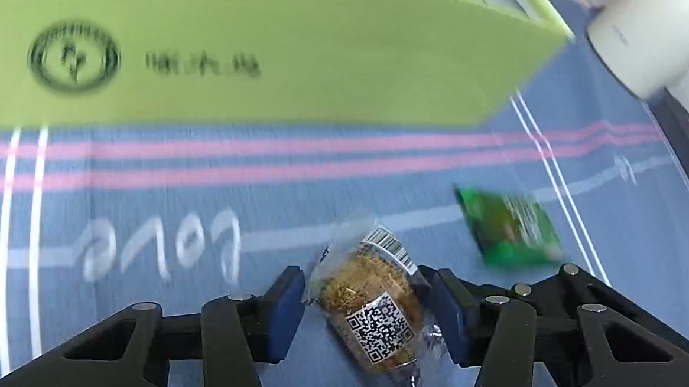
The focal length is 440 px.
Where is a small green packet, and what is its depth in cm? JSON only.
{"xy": [512, 233], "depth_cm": 20.7}
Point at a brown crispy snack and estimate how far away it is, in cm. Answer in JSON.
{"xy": [376, 310], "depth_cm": 14.5}
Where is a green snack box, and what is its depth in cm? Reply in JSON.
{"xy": [244, 43], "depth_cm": 15.3}
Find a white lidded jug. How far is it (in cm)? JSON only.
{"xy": [670, 14], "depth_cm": 41.5}
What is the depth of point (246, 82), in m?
0.17
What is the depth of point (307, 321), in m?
0.16
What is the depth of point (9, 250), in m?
0.12
